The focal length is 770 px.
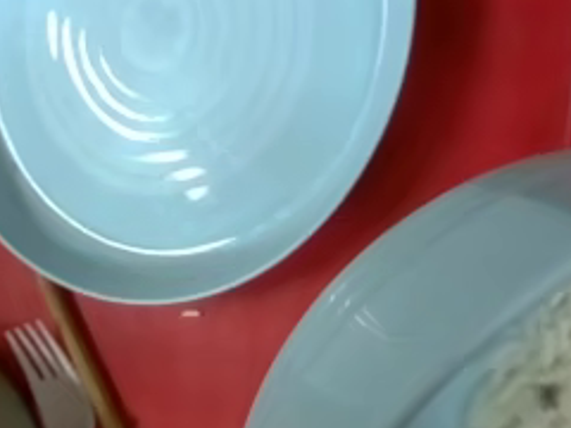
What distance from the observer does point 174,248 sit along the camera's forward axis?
0.881ft

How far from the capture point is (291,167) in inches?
9.82

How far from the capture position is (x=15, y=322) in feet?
0.991

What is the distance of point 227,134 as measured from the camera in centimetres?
25.9

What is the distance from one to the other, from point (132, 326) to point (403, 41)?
0.140m

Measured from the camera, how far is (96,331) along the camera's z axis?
0.288 metres

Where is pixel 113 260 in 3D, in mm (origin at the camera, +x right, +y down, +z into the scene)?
(-63, 17, 276)

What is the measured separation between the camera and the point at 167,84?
0.267 m

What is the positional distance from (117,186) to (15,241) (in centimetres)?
4.3

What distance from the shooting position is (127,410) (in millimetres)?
284

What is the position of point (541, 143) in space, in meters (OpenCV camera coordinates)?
(0.072, -0.020, 0.227)

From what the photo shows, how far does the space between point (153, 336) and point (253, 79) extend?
3.90 inches

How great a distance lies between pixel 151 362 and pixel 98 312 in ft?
0.093

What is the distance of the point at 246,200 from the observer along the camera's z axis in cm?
25.7

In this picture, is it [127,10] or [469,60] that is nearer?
[469,60]

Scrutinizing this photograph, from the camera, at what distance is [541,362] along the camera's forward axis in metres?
0.099

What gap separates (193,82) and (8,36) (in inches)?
3.11

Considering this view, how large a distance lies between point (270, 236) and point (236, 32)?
6.8cm

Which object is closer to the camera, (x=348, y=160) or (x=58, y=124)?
(x=348, y=160)

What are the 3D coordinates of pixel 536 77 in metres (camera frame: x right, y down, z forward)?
(0.070, -0.038, 0.226)
